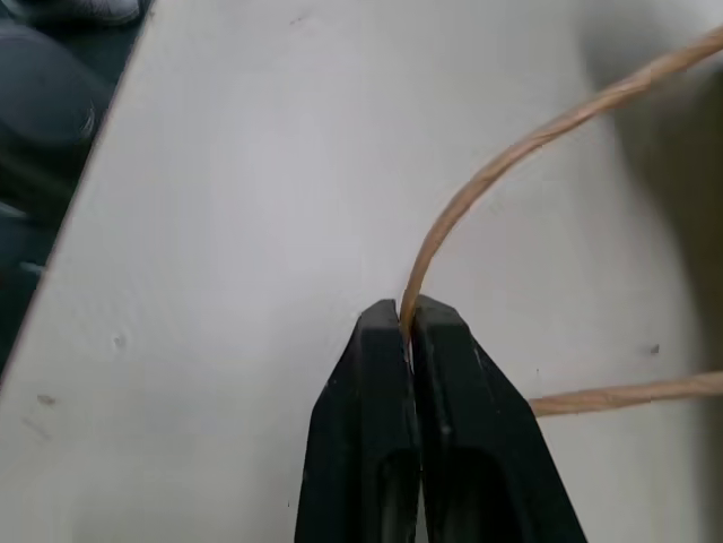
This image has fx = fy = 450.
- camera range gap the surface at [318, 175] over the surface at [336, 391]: 5 cm
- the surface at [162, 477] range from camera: 9 cm
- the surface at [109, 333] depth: 10 cm
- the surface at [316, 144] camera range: 12 cm
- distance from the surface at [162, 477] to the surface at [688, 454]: 11 cm
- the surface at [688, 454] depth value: 10 cm
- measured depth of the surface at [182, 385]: 9 cm
